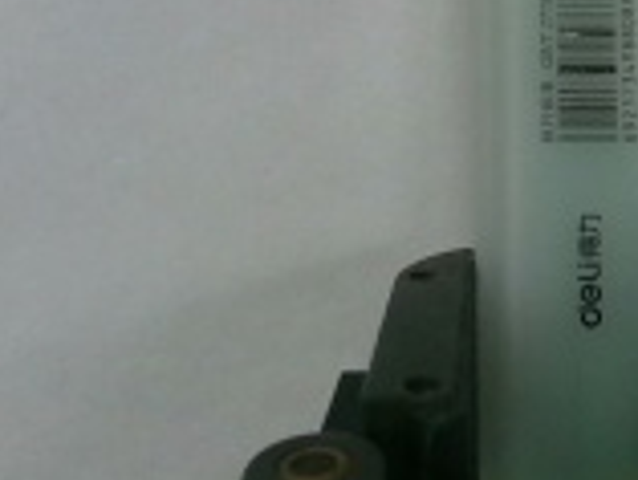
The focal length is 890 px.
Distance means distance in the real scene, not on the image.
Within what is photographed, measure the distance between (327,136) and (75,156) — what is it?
0.103ft

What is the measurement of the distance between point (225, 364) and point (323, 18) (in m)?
0.045

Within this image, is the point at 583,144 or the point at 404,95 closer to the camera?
the point at 583,144

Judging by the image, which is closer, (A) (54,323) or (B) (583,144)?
(B) (583,144)

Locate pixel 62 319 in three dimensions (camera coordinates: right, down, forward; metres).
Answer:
(-0.030, 0.010, 0.117)

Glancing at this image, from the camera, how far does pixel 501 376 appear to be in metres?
0.084

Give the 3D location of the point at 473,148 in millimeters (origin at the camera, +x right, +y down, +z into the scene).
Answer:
(20, -12, 112)

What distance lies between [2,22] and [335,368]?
0.060 metres

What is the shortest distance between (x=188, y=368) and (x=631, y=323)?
0.188ft

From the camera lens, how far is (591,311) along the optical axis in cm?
8.0

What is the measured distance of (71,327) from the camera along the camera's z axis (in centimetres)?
11.7

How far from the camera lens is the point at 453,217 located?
0.111 meters

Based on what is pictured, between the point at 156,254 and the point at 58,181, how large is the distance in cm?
1.5

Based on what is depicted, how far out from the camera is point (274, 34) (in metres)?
0.117

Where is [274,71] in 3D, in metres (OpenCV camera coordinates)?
(-0.005, -0.021, 0.116)

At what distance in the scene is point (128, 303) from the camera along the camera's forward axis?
0.382 feet

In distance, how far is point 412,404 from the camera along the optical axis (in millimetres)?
68

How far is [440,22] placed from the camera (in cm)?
11.4

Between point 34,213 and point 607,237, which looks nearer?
point 607,237

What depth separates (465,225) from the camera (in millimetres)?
111
